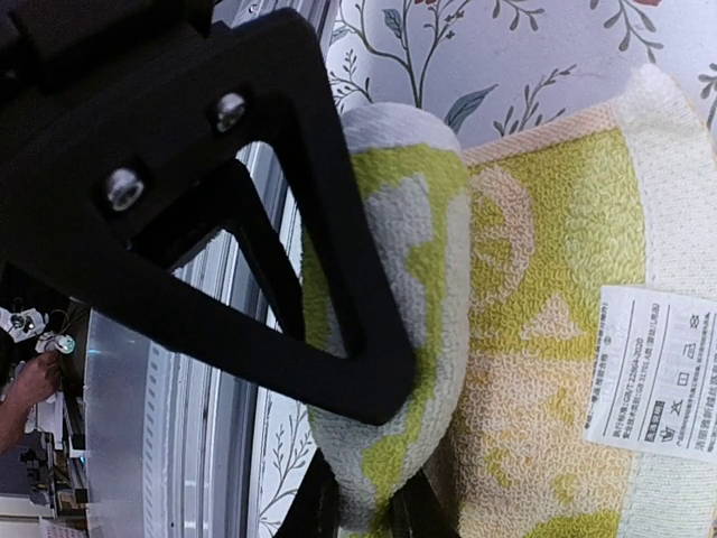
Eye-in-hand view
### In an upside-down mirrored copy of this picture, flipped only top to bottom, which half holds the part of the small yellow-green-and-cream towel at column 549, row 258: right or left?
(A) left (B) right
(B) right

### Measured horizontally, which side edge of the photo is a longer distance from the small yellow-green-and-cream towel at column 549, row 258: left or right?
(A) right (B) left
(B) left

